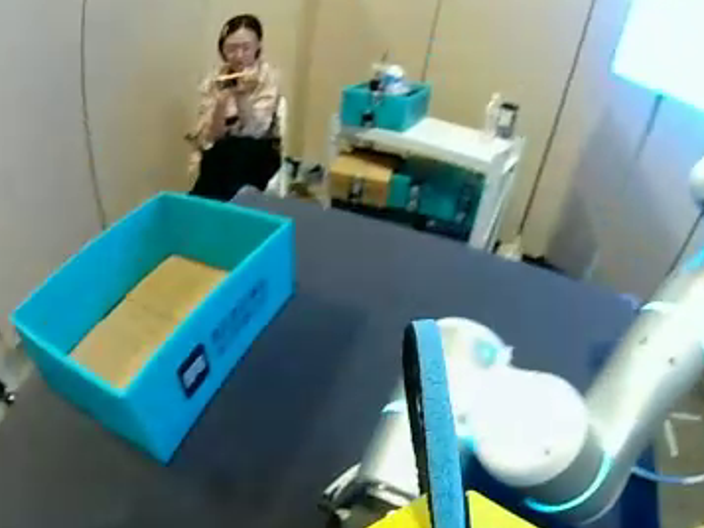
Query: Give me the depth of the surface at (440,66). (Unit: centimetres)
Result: 201.9cm.
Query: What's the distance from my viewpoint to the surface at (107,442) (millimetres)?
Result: 465mm.
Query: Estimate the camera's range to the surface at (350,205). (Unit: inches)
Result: Maybe 75.7in.
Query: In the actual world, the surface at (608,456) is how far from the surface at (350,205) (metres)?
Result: roughly 1.705m
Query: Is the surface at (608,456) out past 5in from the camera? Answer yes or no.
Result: yes
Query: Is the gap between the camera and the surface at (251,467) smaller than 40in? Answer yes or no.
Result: yes
